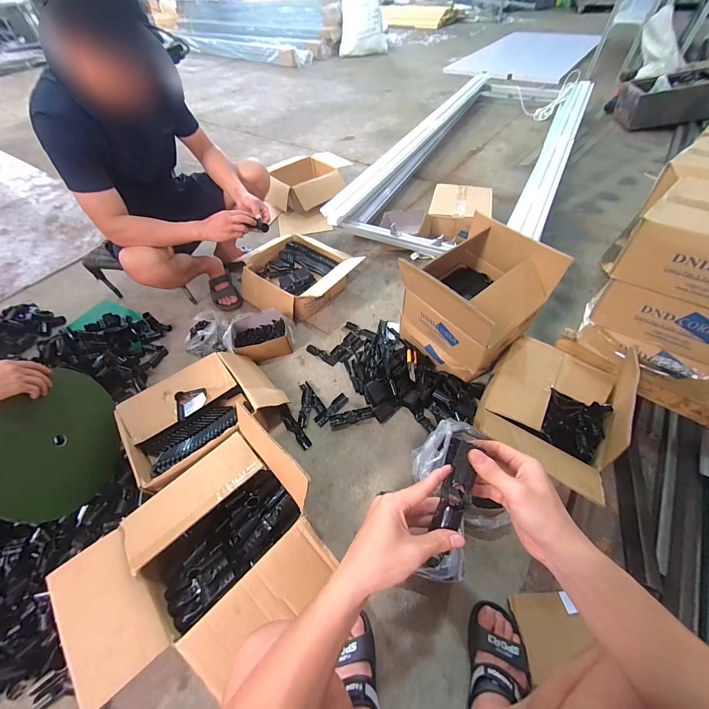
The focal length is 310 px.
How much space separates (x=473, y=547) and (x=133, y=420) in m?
0.960

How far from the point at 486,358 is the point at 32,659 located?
1.194 meters

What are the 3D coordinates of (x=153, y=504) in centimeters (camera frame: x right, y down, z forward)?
(-46.2, 34.4, 70.3)

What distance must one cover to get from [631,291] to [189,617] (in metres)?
1.158

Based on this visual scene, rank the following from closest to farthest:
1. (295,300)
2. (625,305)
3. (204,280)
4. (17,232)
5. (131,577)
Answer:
(131,577)
(625,305)
(295,300)
(204,280)
(17,232)

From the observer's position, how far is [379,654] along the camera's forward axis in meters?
0.635

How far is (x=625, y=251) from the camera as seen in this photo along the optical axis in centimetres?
65.6

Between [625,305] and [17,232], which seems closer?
[625,305]

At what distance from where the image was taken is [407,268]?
818 millimetres

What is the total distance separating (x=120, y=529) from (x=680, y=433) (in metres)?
1.418

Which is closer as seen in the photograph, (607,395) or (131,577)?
(131,577)

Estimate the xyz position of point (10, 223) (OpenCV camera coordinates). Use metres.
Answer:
(-2.079, -0.794, 1.845)

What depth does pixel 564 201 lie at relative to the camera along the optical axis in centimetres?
159.8

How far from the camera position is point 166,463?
83.6 centimetres

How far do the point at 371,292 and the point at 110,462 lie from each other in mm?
1043

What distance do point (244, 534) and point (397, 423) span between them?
1.629 feet

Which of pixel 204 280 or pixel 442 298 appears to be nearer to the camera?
pixel 442 298

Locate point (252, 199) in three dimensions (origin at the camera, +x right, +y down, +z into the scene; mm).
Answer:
(-353, -536, 1055)

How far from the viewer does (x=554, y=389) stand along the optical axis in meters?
0.843

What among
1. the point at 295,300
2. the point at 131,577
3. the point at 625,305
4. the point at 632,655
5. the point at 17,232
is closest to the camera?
the point at 632,655

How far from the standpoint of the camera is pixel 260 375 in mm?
1007

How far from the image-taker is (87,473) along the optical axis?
2.586 feet

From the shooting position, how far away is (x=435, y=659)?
62.8 cm
